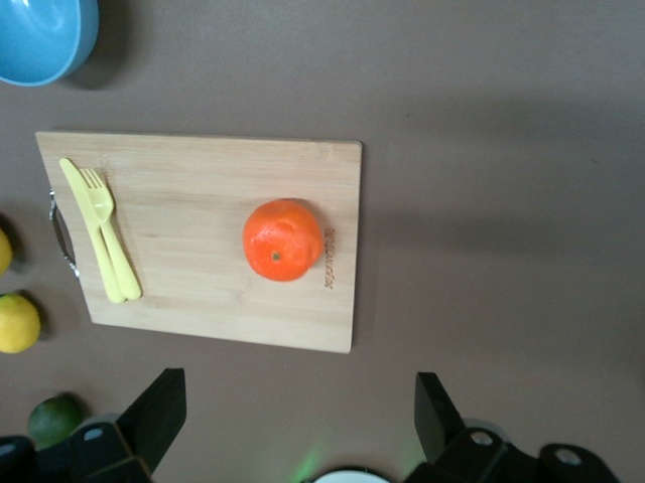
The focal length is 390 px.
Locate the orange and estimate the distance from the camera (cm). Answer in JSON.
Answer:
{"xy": [282, 239], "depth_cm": 34.4}

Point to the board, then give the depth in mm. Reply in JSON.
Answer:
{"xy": [203, 201], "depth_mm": 398}

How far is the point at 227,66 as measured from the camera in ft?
1.150

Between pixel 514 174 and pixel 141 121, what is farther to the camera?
pixel 141 121

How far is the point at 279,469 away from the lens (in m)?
0.586

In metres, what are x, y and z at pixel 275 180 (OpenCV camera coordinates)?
(-0.048, -0.063, 0.376)

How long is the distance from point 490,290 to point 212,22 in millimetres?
369

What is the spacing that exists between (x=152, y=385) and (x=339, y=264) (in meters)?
0.285

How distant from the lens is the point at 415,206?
381 millimetres

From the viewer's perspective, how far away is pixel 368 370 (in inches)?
18.80

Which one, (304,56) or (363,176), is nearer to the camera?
(304,56)

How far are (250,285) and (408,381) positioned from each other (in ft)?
0.739

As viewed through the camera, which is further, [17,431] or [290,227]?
[17,431]

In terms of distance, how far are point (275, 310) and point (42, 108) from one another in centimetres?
31.8

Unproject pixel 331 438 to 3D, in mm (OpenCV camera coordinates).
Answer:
(8, 267, 539)

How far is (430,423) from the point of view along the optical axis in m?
0.127

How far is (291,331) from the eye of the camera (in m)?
0.454

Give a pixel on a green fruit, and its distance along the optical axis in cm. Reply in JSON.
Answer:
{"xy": [53, 417], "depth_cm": 55.6}

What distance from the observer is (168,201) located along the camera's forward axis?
404 millimetres

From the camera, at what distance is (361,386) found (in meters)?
0.490
